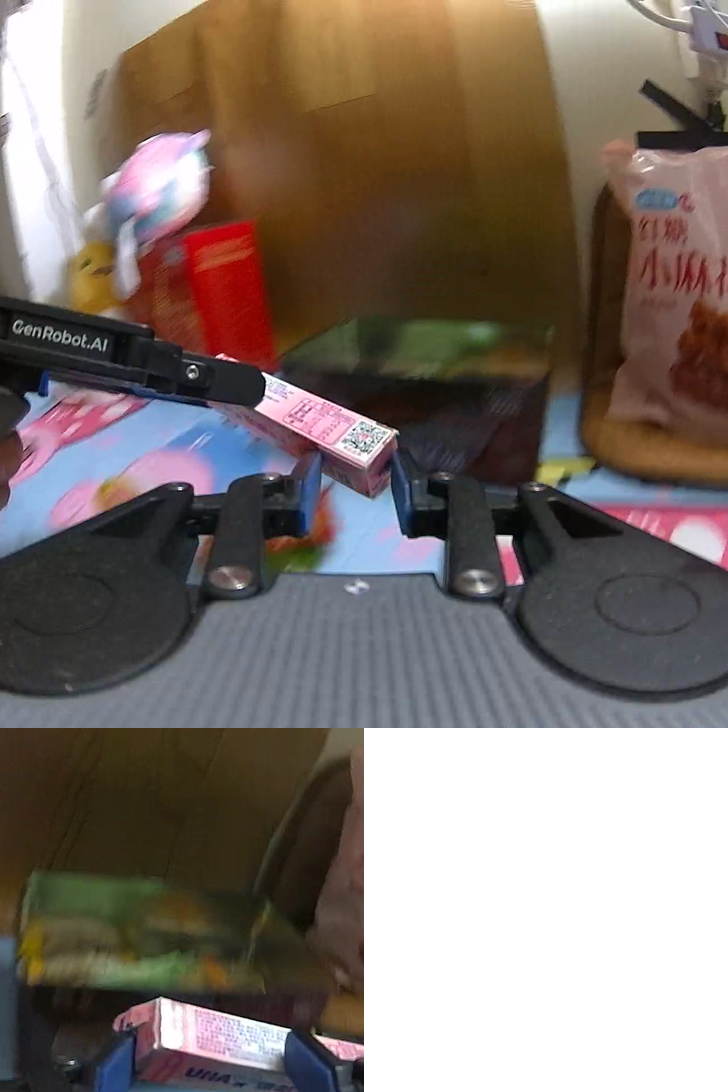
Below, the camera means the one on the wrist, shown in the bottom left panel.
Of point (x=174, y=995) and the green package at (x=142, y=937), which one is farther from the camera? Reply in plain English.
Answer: Between point (x=174, y=995) and the green package at (x=142, y=937), the one that lies farther from the camera is the green package at (x=142, y=937).
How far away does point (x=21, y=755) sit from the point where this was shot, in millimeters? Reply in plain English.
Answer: In camera coordinates, point (x=21, y=755) has a depth of 308 millimeters.
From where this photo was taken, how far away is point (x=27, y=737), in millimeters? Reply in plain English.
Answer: Along the camera's viewing axis, point (x=27, y=737) is 301 millimeters out.
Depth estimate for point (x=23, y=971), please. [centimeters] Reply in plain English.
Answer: The distance from the camera to point (x=23, y=971) is 20.9 centimeters.
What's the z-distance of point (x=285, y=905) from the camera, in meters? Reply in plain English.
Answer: Along the camera's viewing axis, point (x=285, y=905) is 0.442 meters out.
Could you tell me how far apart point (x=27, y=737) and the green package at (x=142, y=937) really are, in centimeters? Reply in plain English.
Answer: The distance from point (x=27, y=737) to the green package at (x=142, y=937) is 17.1 centimeters.
